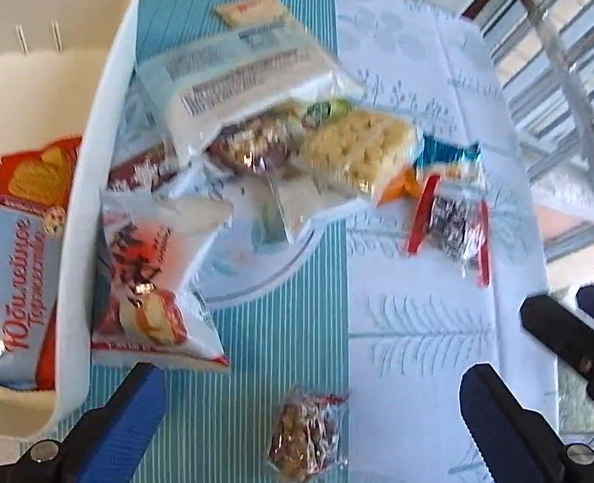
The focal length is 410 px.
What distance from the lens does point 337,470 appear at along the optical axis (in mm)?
252

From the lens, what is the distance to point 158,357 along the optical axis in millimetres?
210

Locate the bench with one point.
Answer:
[417,334]

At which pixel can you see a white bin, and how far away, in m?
(101, 129), 0.201 m

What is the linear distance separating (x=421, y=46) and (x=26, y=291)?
481 millimetres

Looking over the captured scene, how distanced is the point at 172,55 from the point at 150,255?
170 mm

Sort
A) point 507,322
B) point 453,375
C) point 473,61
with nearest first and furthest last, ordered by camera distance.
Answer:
point 453,375
point 507,322
point 473,61

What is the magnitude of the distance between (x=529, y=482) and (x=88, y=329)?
213 mm

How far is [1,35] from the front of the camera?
255mm

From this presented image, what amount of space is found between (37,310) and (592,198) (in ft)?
1.670

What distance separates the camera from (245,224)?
0.293m

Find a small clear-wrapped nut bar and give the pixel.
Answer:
(306, 439)

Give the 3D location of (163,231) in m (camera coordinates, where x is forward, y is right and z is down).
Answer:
(0.214, -0.073, -0.006)

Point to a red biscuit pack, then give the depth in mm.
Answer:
[31,268], 207 mm

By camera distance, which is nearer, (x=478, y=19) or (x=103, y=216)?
(x=103, y=216)

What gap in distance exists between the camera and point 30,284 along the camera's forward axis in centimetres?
20.4

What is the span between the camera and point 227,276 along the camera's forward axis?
0.276m

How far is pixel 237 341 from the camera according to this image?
0.263 meters

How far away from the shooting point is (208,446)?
0.763 feet

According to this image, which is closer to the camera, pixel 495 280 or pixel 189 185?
pixel 189 185

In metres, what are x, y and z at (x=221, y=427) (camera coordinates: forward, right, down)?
(0.239, -0.049, 0.119)
